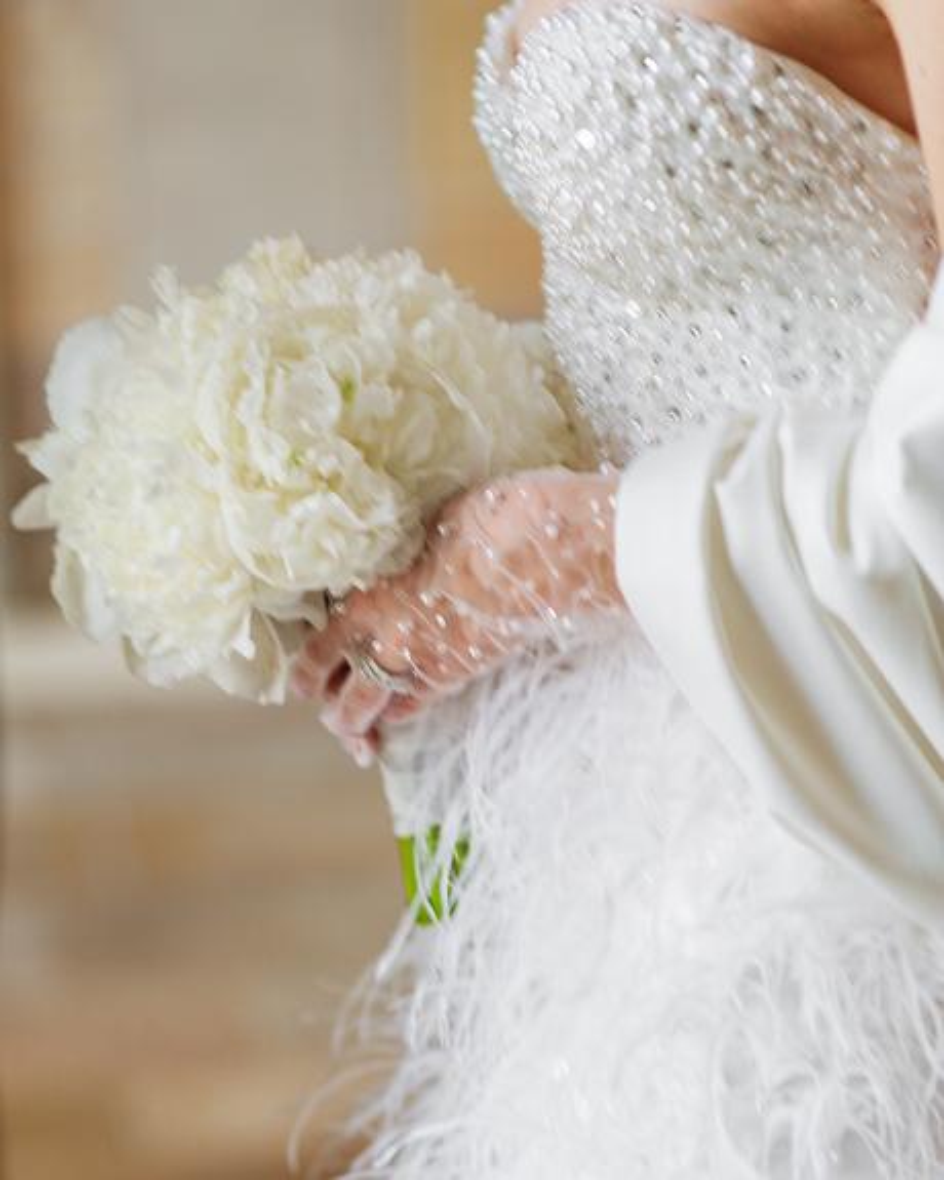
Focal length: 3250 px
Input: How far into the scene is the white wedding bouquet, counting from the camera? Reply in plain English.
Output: 1.31 meters, roughly.
